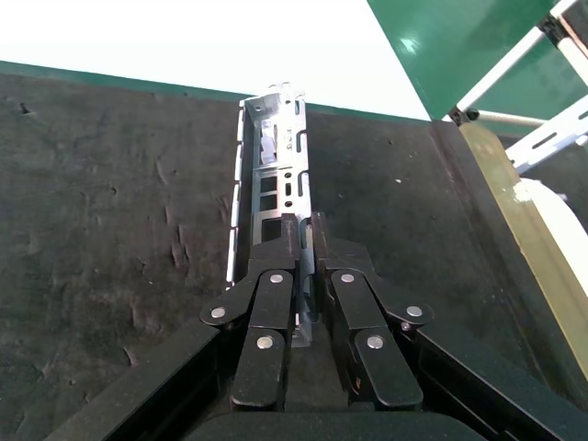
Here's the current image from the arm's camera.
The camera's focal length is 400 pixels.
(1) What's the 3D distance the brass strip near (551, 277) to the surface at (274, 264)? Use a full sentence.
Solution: Measured in 3D, the distance from the brass strip near (551, 277) to the surface at (274, 264) is 8.6 inches.
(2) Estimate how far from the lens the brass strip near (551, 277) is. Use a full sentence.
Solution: The distance from the camera to the brass strip near (551, 277) is 10.3 inches.
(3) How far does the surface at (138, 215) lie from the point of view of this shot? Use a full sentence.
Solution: Along the camera's viewing axis, the surface at (138, 215) is 6.7 inches out.
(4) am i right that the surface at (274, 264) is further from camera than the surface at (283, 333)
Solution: Yes.
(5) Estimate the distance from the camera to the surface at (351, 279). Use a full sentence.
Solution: The distance between the lens and the surface at (351, 279) is 4.8 inches.
